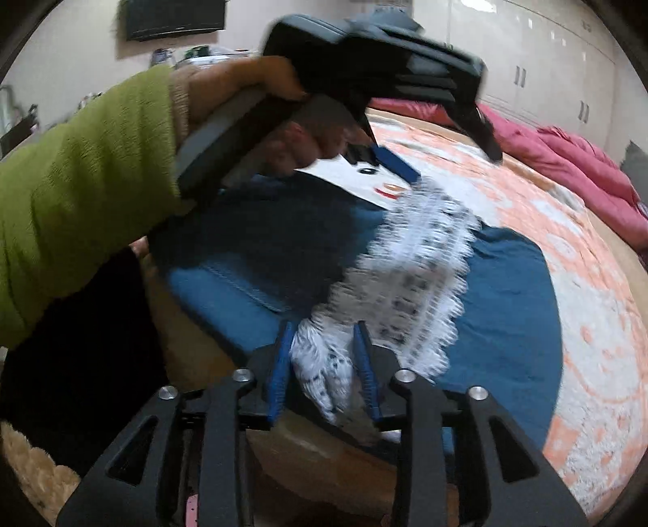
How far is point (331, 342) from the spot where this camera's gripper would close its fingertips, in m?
0.013

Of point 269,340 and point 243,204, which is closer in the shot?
point 269,340

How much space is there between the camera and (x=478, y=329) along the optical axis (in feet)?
0.422

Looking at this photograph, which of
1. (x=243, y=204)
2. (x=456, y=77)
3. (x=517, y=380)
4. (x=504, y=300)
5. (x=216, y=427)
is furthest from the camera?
(x=243, y=204)

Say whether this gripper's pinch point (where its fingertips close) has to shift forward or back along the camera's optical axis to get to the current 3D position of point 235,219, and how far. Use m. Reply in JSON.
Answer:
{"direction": "forward", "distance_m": 0.053}

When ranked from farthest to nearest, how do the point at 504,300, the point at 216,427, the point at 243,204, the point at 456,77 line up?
the point at 243,204
the point at 504,300
the point at 456,77
the point at 216,427

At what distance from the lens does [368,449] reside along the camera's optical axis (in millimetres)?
94

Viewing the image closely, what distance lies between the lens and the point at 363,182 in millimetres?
310

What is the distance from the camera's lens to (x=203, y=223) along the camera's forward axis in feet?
0.587

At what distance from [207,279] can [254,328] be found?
4.9 cm

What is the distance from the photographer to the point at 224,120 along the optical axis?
9.9 centimetres

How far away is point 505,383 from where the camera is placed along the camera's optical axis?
0.105 meters

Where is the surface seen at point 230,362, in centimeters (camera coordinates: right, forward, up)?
(-5.5, 13.6, -5.8)

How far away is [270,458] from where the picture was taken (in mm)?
108

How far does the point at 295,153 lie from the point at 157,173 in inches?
2.96

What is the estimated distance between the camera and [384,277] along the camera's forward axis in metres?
0.143

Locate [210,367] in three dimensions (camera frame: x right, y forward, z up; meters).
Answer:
(-0.071, 0.138, -0.064)

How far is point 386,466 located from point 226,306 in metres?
0.125

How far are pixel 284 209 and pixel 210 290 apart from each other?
0.085 metres

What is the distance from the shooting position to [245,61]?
0.290ft

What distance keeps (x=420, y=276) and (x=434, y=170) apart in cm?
31.5

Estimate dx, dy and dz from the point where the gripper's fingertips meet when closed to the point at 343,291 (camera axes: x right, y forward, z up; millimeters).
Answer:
(11, 11, 23)

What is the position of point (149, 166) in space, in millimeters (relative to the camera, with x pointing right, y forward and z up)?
(-79, 87, 46)

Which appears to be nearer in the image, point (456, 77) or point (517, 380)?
point (456, 77)

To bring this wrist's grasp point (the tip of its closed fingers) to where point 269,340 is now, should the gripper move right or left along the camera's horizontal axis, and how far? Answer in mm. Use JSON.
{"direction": "left", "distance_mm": 29}

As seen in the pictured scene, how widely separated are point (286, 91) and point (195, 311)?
0.135 metres
